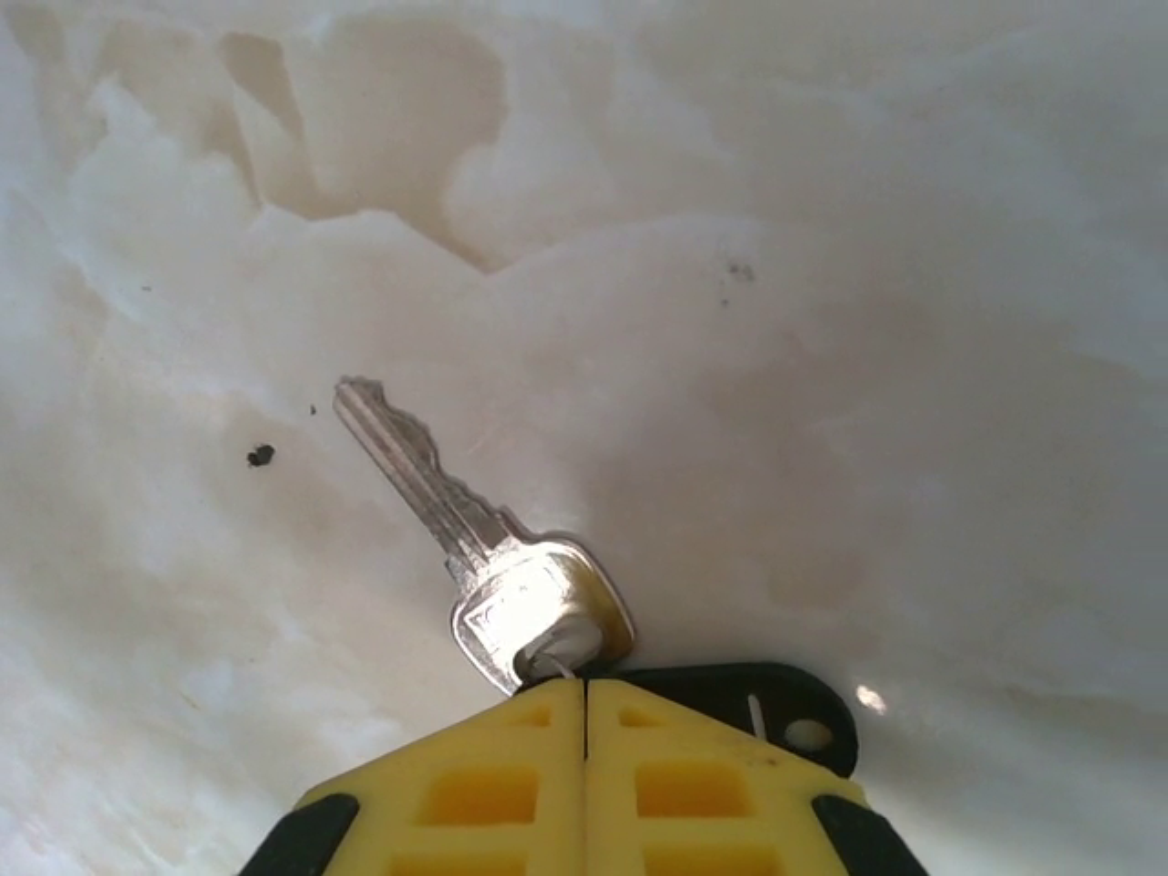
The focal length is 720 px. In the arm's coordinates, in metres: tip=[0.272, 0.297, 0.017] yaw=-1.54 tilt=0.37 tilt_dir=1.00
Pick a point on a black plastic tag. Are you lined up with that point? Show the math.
Black plastic tag: at (776, 703)
Where the gripper would land: (606, 684)
Offset right in the picture ≈ 0.024 m
Offset up in the picture ≈ 0.003 m
Picture right, in the arm's axes = (cos(yaw), sin(yaw)) = (cos(-1.54), sin(-1.54)) = (0.031, -1.000)
Picture up, in the arm's axes = (-sin(yaw), cos(yaw)) = (1.000, 0.031)
Move = offset right × picture right + offset up × picture up = 0.024 × (0.031, -1.000) + 0.003 × (1.000, 0.031) = (0.004, -0.024) m
New position = tip + move = (0.272, 0.297) + (0.004, -0.024) = (0.276, 0.273) m
Length of the move = √(0.004² + (-0.024)²) = 0.024 m
Lined up (within 0.02 m)? 0.024 ≥ 0.02, so no
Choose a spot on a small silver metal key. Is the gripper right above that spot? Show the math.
Small silver metal key: at (479, 548)
Where the gripper would land: (606, 684)
Offset right in the picture ≈ -0.017 m
Offset up in the picture ≈ 0.019 m
Picture right, in the arm's axes = (cos(yaw), sin(yaw)) = (cos(-1.54), sin(-1.54)) = (0.031, -1.000)
Picture up, in the arm's axes = (-sin(yaw), cos(yaw)) = (1.000, 0.031)
Move = offset right × picture right + offset up × picture up = -0.017 × (0.031, -1.000) + 0.019 × (1.000, 0.031) = (0.018, 0.018) m
New position = tip + move = (0.272, 0.297) + (0.018, 0.018) = (0.290, 0.315) m
Length of the move = √(0.018² + 0.018²) = 0.025 m
Lined up (within 0.02 m)? 0.025 ≥ 0.02, so no
